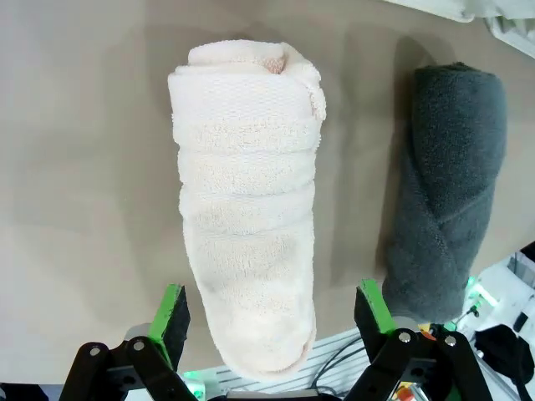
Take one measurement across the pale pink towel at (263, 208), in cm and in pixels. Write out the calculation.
Physical span: about 6.8 cm
Edges: (182, 216), (313, 204)
Apparent span = sqrt((313 - 182)^2 + (216 - 204)^2) = 132 px
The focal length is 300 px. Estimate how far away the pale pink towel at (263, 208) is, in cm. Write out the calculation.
Distance = focal length * physical span / apparent span = 300 * 6.8 / 132 = 15.5 cm
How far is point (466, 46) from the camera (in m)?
0.208
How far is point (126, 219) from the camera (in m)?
0.185
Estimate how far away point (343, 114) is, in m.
0.202
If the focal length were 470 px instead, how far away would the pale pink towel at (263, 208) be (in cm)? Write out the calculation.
Distance = focal length * physical span / apparent span = 470 * 6.8 / 132 = 24.2 cm
